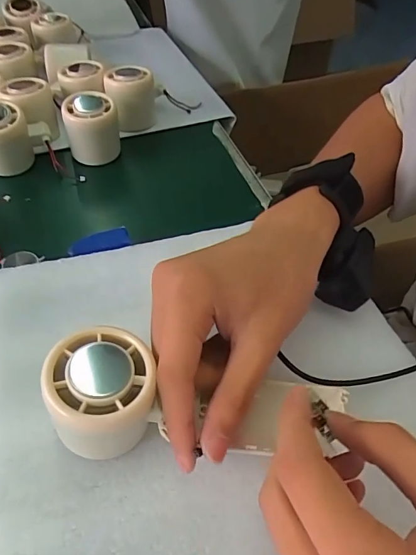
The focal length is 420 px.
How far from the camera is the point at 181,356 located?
0.192m

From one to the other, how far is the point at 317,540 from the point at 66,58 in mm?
595

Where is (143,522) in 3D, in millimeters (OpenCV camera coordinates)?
(-32, 122, 197)

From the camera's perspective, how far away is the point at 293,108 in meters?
0.815

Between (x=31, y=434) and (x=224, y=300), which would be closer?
(x=224, y=300)

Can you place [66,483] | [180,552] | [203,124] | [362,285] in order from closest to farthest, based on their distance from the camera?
[180,552] → [66,483] → [362,285] → [203,124]

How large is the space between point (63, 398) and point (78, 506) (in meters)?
0.059

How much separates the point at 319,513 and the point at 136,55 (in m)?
0.775

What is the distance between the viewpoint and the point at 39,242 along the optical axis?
42.7cm

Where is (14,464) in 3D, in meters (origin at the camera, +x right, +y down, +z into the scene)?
(-0.106, 0.103, 0.216)

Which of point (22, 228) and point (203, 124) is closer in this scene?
point (22, 228)

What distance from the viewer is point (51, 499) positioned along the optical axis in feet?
0.669

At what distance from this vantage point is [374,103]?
353mm

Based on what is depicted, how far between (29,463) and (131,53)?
0.708 m

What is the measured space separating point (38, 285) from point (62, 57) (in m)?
0.375

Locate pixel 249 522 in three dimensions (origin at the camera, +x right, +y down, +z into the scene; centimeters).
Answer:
(2.1, 12.3, 20.0)

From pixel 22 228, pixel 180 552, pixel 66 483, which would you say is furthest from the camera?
pixel 22 228

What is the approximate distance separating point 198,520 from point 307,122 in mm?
795

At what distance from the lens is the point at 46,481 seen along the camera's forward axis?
0.211 meters

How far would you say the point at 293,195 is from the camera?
0.914 feet

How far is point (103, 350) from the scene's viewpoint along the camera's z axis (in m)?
0.205

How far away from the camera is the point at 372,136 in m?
0.338

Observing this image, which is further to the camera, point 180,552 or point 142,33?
point 142,33
